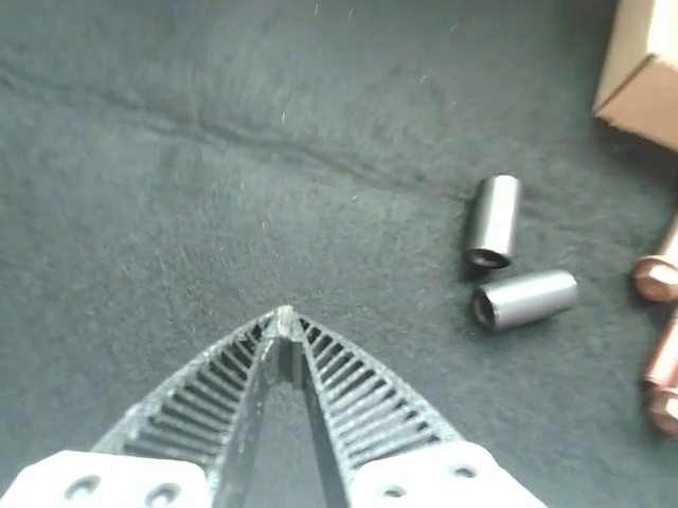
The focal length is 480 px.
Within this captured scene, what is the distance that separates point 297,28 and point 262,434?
17.6 centimetres

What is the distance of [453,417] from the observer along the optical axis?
17.5 cm

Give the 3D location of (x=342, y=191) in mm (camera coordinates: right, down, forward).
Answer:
(6, -24, 199)

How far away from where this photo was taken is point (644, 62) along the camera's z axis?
201 millimetres

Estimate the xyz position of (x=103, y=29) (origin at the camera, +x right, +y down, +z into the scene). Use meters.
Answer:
(-0.098, -0.095, 0.210)

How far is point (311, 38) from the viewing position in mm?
223

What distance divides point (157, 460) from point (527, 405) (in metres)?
0.147

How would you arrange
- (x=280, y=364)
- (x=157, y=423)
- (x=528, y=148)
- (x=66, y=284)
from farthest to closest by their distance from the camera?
(x=528, y=148), (x=66, y=284), (x=280, y=364), (x=157, y=423)

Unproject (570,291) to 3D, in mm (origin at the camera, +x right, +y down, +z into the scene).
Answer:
(90, 16, 181)

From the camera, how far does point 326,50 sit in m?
0.222

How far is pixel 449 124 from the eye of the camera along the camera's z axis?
21.9 centimetres

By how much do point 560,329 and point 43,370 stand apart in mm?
190

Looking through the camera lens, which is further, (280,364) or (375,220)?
(375,220)

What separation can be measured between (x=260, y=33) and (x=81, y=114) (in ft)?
0.280

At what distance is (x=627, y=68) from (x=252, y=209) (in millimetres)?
177

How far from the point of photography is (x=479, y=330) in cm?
18.7

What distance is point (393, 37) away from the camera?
0.231 meters

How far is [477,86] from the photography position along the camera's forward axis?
228 millimetres

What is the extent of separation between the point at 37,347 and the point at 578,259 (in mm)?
210

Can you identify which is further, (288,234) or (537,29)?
(537,29)

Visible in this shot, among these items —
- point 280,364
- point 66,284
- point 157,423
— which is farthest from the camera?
point 66,284

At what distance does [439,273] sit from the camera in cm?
19.3

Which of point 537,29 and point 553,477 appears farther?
point 537,29
